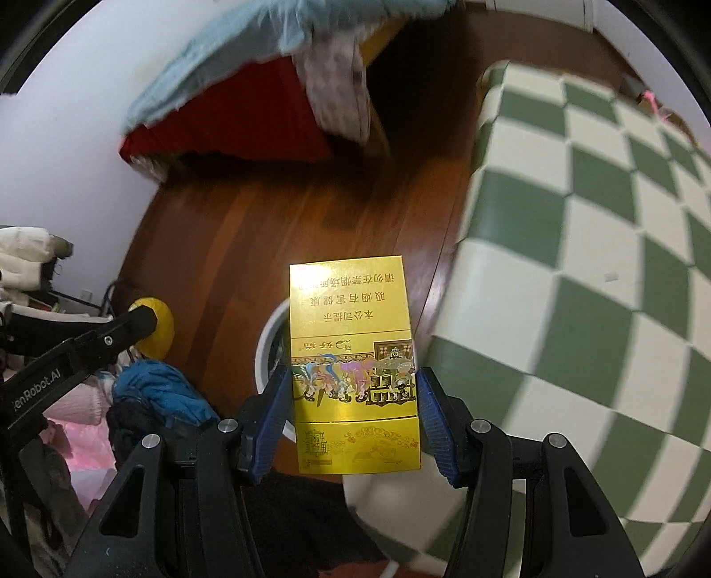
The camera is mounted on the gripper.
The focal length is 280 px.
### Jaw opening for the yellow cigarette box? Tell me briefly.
The breadth of the yellow cigarette box is about 2.1 inches.

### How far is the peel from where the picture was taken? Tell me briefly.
From the lens, the peel is about 5.7 inches away.

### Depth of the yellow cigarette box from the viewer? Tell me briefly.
Seen from the camera, the yellow cigarette box lies at a depth of 4.5 inches.

